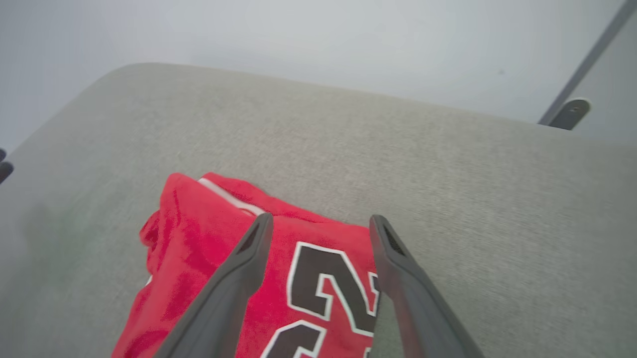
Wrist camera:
**Is the point at (576, 22) nearer than 20 cm to the camera or not?**
Nope.

**Relative to the camera, is the point at (303, 250) nearer than the point at (508, 230)?**
Yep.

**Checking: how far is the point at (299, 211) from my camera right now? Tell me briefly.**
I'd say 23.7 cm.

**Which has more distance from the camera: the point at (131, 193) or the point at (557, 298)? Tell me briefly.**
It's the point at (131, 193).

**How far away does the point at (525, 233) sit from the point where this was shot? Tell me briefly.**
The depth is 20.9 cm.

**what is distance between the point at (303, 250) and the point at (557, 298)
Tell me briefly.**
They're about 19.9 cm apart.

